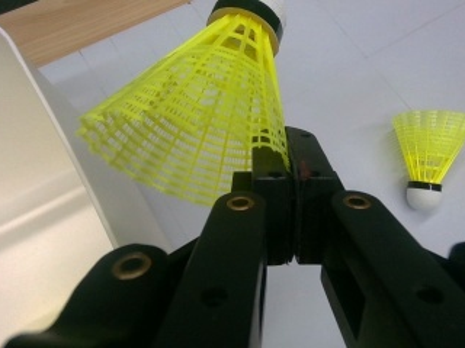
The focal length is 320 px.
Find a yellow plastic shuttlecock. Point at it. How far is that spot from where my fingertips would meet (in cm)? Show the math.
Where the fingertips would meet: at (278, 160), depth ≈ 10.8 cm
Yellow plastic shuttlecock: at (432, 131), depth ≈ 24.6 cm
Ahead = object depth - fingertip depth = 24.6 - 10.8 = 13.8 cm
Right of the fingertips ≈ 12.6 cm
Down from the fingertips ≈ -2.9 cm
Total distance = √(ahead² + right² + down²) = √(13.8² + 12.6² + (-2.9)²) = 18.9 cm
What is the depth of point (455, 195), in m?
0.283
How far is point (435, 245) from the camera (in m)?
0.268
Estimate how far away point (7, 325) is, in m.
0.228
